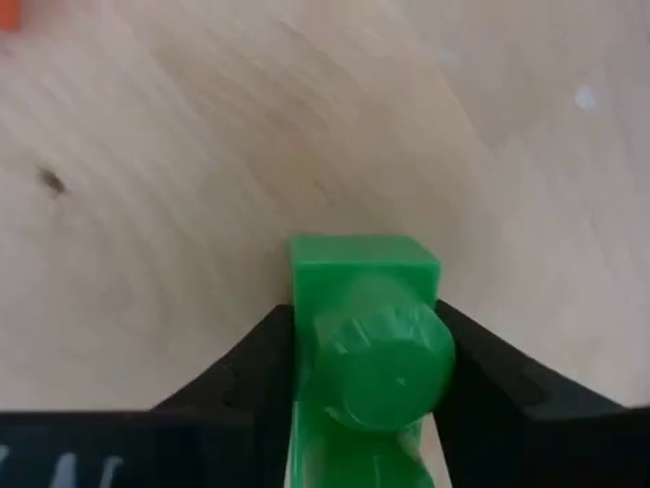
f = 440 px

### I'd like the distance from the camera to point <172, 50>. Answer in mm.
91mm

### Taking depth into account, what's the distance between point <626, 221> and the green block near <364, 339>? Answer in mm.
91mm

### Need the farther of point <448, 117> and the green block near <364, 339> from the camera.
Point <448, 117>

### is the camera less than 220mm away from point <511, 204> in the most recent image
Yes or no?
Yes

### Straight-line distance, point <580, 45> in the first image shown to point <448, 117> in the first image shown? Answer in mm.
36mm

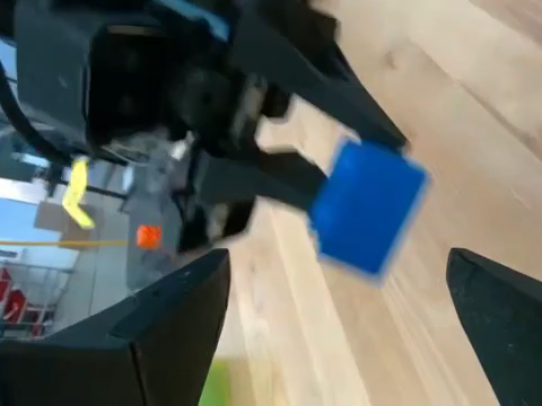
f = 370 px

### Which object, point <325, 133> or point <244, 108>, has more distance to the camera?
Point <325, 133>

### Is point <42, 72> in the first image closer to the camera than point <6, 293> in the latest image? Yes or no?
Yes

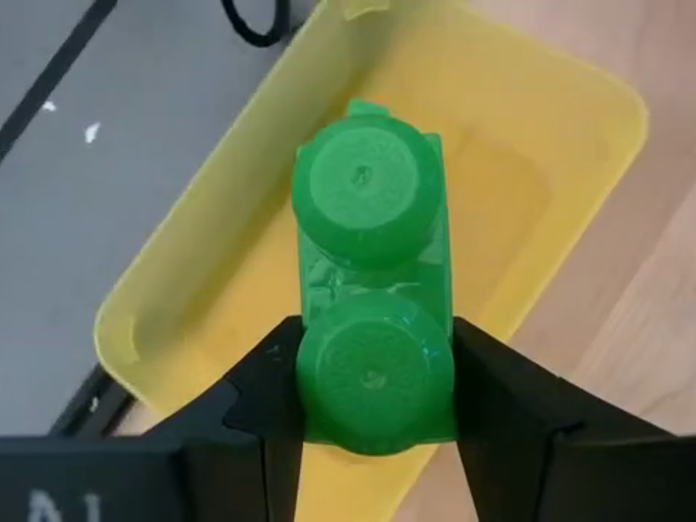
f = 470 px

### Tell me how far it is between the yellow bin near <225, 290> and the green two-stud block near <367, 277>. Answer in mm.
142mm

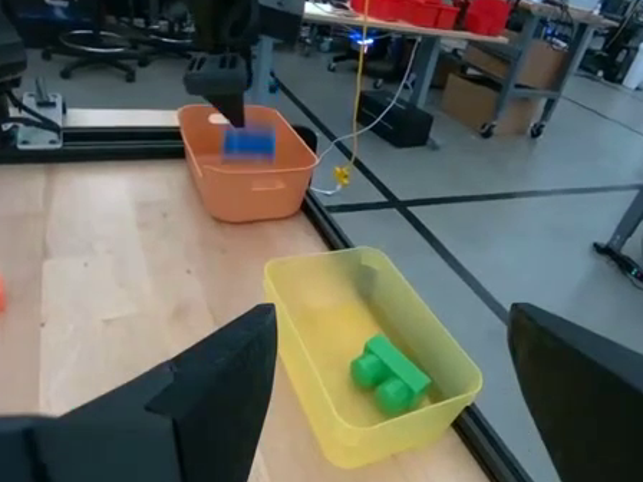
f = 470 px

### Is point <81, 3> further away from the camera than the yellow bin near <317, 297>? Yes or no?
Yes

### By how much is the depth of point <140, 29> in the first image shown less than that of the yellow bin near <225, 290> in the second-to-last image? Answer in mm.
133mm

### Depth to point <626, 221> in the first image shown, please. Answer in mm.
121mm

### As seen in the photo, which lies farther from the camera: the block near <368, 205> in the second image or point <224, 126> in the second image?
Point <224, 126> in the second image

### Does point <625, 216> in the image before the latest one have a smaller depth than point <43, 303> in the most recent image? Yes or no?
Yes

